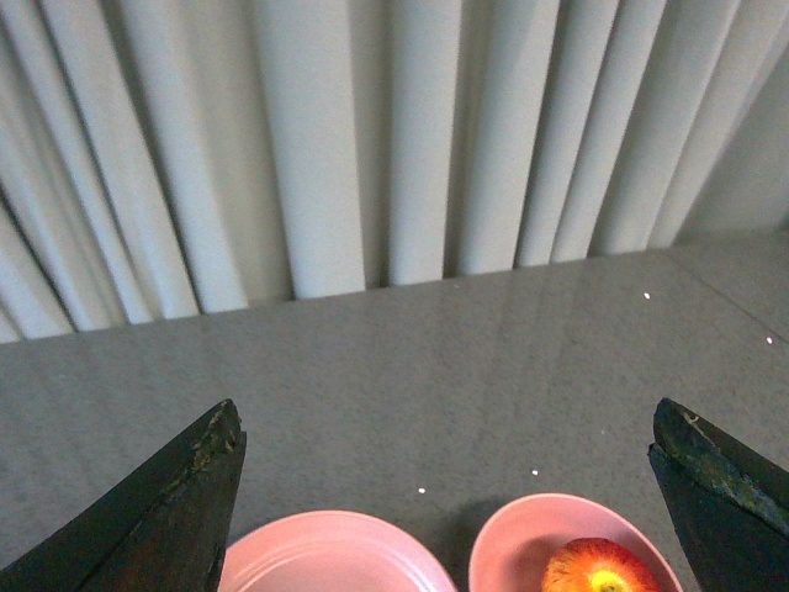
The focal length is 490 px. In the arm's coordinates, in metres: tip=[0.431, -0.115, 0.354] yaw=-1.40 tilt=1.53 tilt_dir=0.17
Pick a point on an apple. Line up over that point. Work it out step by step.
Apple: pixel (603, 570)
Spot straight below the gripper: below the image
Offset right in the image ≈ 0.137 m
Offset up in the image ≈ 0.098 m
Image right, in the arm's axes = (cos(yaw), sin(yaw)) = (cos(-1.40), sin(-1.40)) = (0.170, -0.985)
Image up, in the arm's axes = (-sin(yaw), cos(yaw)) = (0.985, 0.170)
Move = offset right × image right + offset up × image up = 0.137 × (0.170, -0.985) + 0.098 × (0.985, 0.170) = (0.120, -0.118) m
Goal = tip + move = (0.431, -0.115) + (0.120, -0.118) = (0.551, -0.233) m
Length of the move = √(0.120² + (-0.118)²) = 0.168 m
Lined up before moving (within 0.02 m)? 0.168 ≥ 0.02, so no
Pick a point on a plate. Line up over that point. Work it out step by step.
Plate: pixel (329, 555)
Spot straight below the gripper: below the image
Offset right in the image ≈ -0.044 m
Offset up in the image ≈ 0.129 m
Image right, in the arm's axes = (cos(yaw), sin(yaw)) = (cos(-1.40), sin(-1.40)) = (0.170, -0.985)
Image up, in the arm's axes = (-sin(yaw), cos(yaw)) = (0.985, 0.170)
Move = offset right × image right + offset up × image up = -0.044 × (0.170, -0.985) + 0.129 × (0.985, 0.170) = (0.120, 0.065) m
Goal = tip + move = (0.431, -0.115) + (0.120, 0.065) = (0.551, -0.050) m
Length of the move = √(0.120² + 0.065²) = 0.136 m
Lined up before moving (within 0.02 m)? 0.136 ≥ 0.02, so no
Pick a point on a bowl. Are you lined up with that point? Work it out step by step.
Bowl: pixel (525, 543)
Spot straight below the gripper: below the image
Offset right in the image ≈ 0.098 m
Offset up in the image ≈ 0.131 m
Image right, in the arm's axes = (cos(yaw), sin(yaw)) = (cos(-1.40), sin(-1.40)) = (0.170, -0.985)
Image up, in the arm's axes = (-sin(yaw), cos(yaw)) = (0.985, 0.170)
Move = offset right × image right + offset up × image up = 0.098 × (0.170, -0.985) + 0.131 × (0.985, 0.170) = (0.146, -0.074) m
Goal = tip + move = (0.431, -0.115) + (0.146, -0.074) = (0.577, -0.189) m
Length of the move = √(0.146² + (-0.074)²) = 0.164 m
Lined up (within 0.02 m)? 0.164 ≥ 0.02, so no
